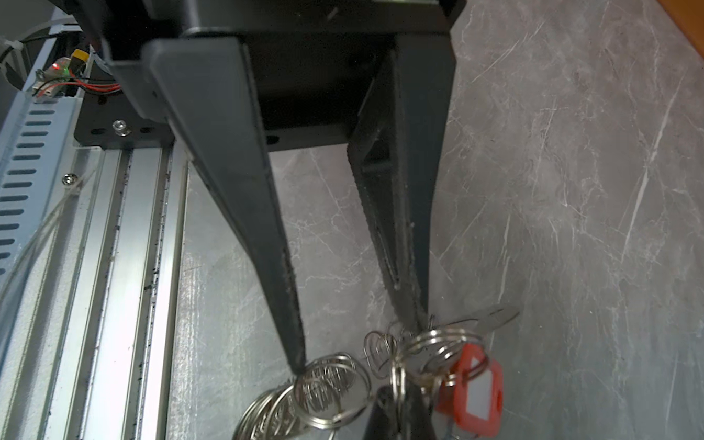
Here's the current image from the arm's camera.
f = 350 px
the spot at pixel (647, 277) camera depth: 30.1 cm
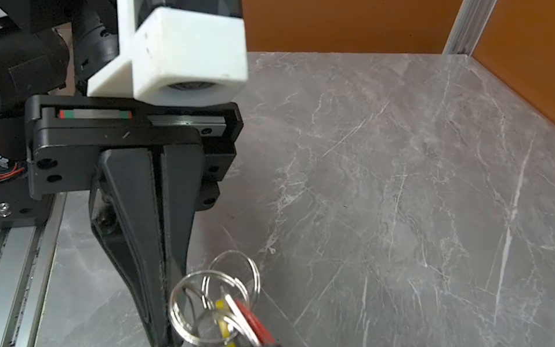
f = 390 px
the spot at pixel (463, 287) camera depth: 39.0 cm
